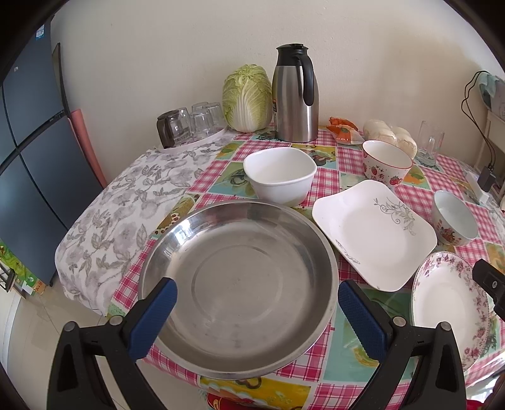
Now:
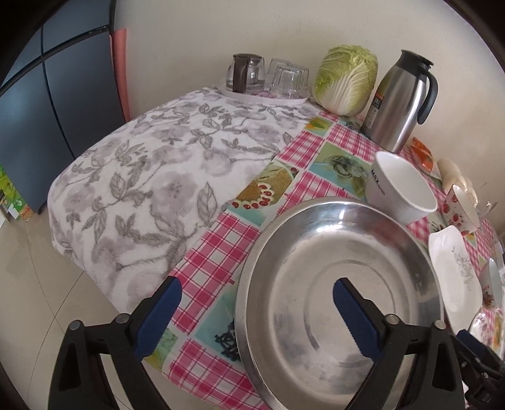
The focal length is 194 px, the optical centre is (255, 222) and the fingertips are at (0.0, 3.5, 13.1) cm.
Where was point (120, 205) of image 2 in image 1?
[98, 251]
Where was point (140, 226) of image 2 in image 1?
[109, 260]
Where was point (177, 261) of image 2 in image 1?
[126, 272]
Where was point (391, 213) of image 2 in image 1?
[265, 198]
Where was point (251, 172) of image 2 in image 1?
[168, 208]
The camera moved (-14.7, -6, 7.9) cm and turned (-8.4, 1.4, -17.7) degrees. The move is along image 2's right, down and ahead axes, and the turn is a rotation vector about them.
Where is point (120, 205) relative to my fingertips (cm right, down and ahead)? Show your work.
In image 1: (98, 251)
Lens distortion: too large to triangulate
Depth ~ 19.8 cm
Right of the camera ~ -16.8 cm
Down from the camera ~ -2.1 cm
Offset = (right, down, depth) - fingertips = (-16.8, -2.1, 19.8) - (0.0, 3.5, 13.1) = (-16.8, -5.6, 6.7) cm
Between the fingers? no
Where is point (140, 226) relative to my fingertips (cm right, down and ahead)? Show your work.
In image 1: (109, 260)
Lens distortion: too large to triangulate
Depth ~ 18.6 cm
Right of the camera ~ -12.6 cm
Down from the camera ~ 0.5 cm
Offset = (right, down, depth) - fingertips = (-12.6, 0.5, 18.6) - (0.0, 3.5, 13.1) = (-12.6, -3.0, 5.5) cm
Between the fingers? no
